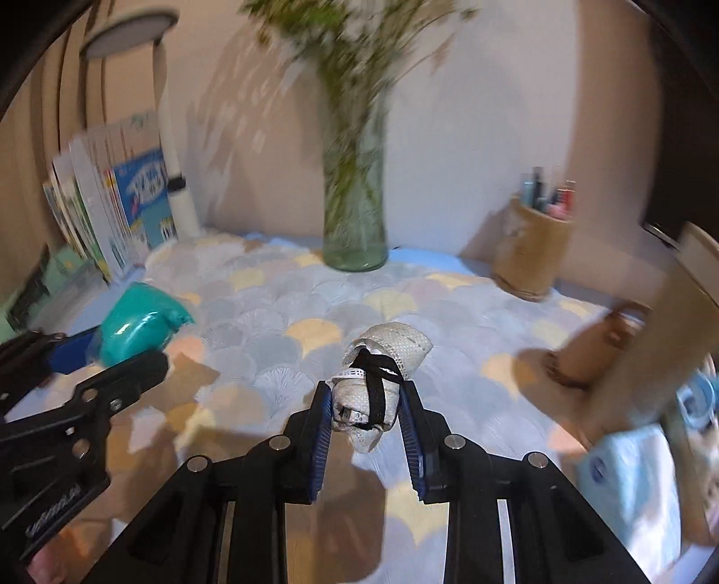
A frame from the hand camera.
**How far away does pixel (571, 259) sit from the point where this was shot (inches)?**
13.3 in.

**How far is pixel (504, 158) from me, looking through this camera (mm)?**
284 mm.

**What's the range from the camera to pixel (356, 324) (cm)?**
27.6 cm.

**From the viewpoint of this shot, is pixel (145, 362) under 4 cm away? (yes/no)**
No.

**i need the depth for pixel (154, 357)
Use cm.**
9.4 cm.

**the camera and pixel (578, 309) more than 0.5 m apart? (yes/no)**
No.

